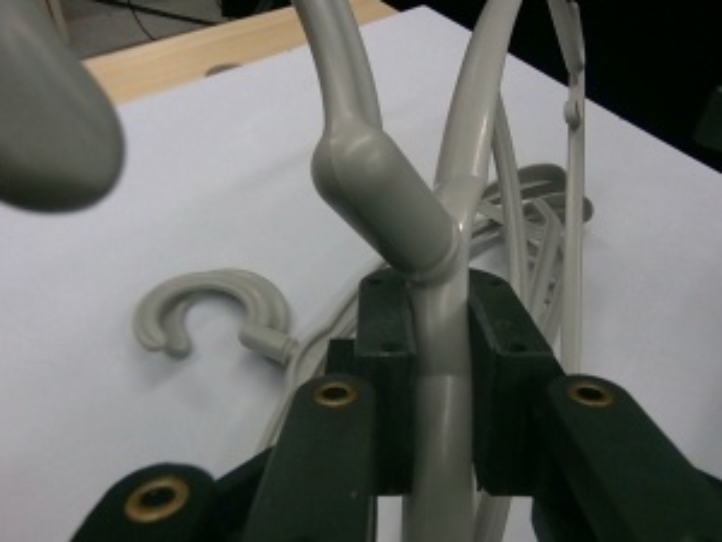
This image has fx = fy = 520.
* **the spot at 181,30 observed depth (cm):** 173.7
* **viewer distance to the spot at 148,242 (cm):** 30.7
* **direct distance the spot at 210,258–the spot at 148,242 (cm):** 3.7
